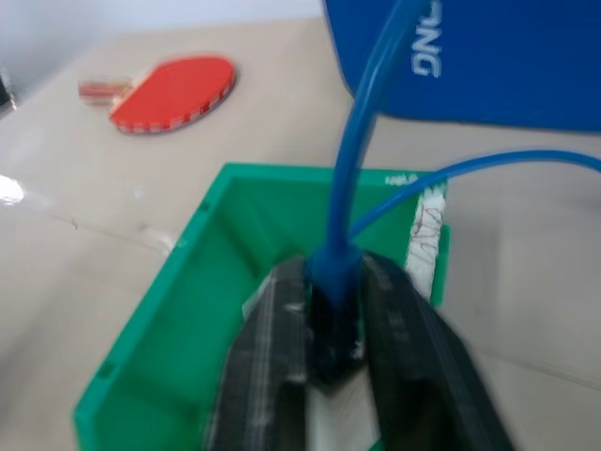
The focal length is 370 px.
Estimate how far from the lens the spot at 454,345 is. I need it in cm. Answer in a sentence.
The spot at 454,345 is at a depth of 6.6 cm.
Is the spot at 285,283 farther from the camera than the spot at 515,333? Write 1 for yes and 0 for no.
0
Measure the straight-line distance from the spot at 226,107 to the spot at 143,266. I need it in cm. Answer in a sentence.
The actual distance between the spot at 226,107 and the spot at 143,266 is close to 21.0 cm.
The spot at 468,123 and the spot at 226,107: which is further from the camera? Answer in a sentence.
Comparing how far the spot at 468,123 and the spot at 226,107 are from the camera, the farther is the spot at 226,107.
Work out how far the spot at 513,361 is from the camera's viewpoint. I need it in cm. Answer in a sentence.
Measured from the camera, the spot at 513,361 is 18.2 cm away.
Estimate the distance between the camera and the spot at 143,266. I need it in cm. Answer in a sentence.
Looking through the camera, the spot at 143,266 is about 29.5 cm away.
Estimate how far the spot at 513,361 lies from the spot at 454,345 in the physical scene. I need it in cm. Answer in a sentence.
The real-world distance between the spot at 454,345 and the spot at 513,361 is approximately 14.8 cm.
